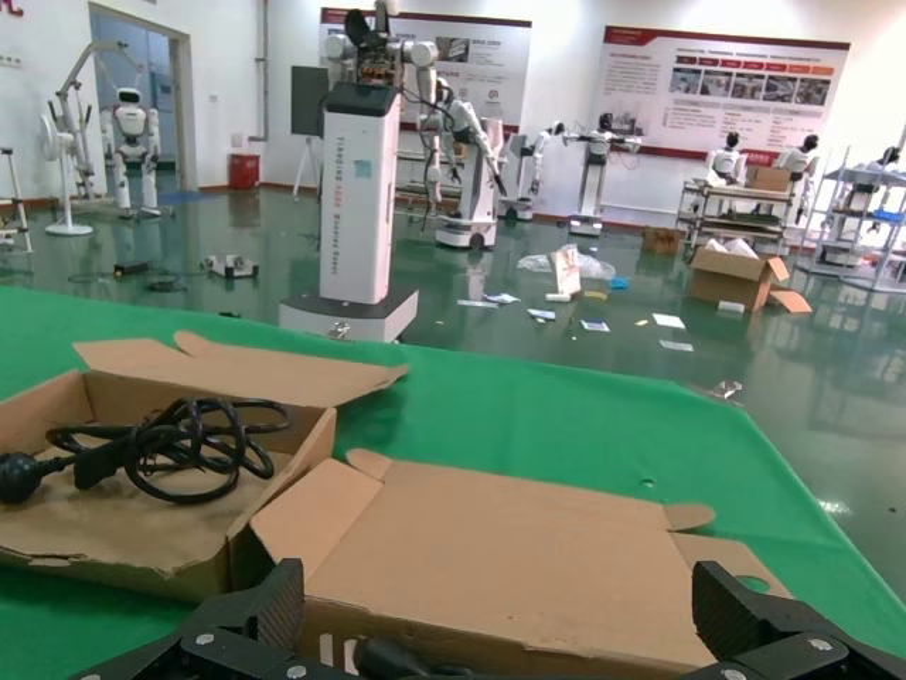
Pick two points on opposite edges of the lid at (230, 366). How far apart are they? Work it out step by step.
True size ~ 31.2 cm
Endpoints: (77, 342), (376, 389)
Size in pixels = sqrt((376 - 77)**2 + (389 - 342)**2) = 303 px
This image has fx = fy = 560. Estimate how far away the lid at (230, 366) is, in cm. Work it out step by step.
Depth = focal length * true size / size in pixels = 560 * 31.2 / 303 = 57.7 cm
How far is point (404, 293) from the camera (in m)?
2.907
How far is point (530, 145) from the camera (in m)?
6.651
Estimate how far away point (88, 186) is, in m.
5.215
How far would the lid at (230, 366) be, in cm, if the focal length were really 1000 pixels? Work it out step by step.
Depth = focal length * true size / size in pixels = 1000 * 31.2 / 303 = 103.0 cm
